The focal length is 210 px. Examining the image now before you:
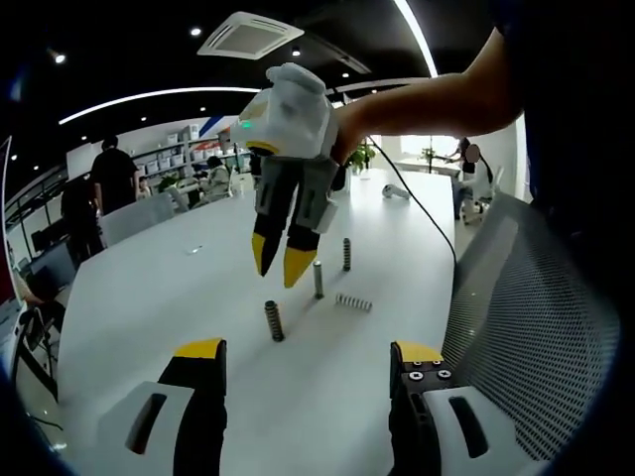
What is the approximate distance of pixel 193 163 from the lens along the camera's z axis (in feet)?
14.295

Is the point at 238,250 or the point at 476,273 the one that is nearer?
the point at 476,273

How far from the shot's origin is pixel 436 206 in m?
0.706

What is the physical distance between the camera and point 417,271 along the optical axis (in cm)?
34.8

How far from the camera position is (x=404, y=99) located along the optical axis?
0.599ft

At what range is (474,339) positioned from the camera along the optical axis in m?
0.184

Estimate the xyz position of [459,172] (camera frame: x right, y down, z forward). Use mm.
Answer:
(2294, -1164, 2552)

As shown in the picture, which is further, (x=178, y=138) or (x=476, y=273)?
(x=178, y=138)

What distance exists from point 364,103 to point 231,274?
0.372 meters

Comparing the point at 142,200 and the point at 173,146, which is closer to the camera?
the point at 142,200

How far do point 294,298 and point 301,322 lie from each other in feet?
0.174

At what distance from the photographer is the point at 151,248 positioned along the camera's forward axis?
0.589 meters

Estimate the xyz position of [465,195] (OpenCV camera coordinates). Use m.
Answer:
(2.324, -0.771, 2.519)

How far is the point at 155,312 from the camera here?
11.33 inches

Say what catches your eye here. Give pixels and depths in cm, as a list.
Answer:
- sprung pin [275, 319]: 22.9 cm

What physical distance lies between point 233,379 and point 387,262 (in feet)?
1.076

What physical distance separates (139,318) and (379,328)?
1.330 feet

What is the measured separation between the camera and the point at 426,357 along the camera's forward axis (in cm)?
8.4
